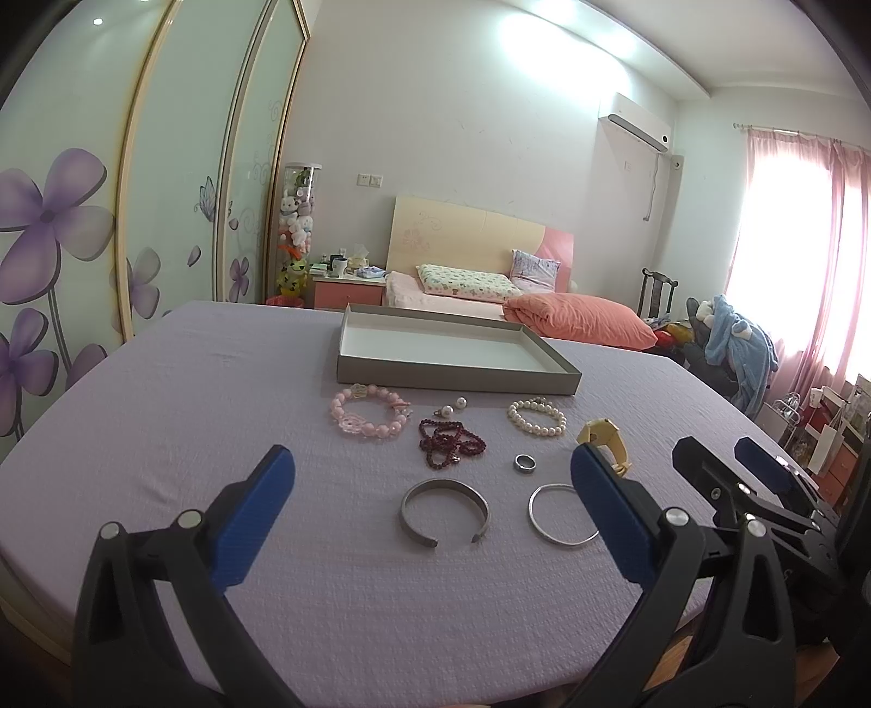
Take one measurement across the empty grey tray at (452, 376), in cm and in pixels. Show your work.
Real size ≈ 35.0 cm
Opposite edges: (338, 342), (574, 366)
Size in pixels = sqrt((574 - 338)^2 + (366 - 342)^2) = 237 px
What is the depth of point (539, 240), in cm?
246.3
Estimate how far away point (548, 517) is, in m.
0.241
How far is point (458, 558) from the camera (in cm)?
19.6
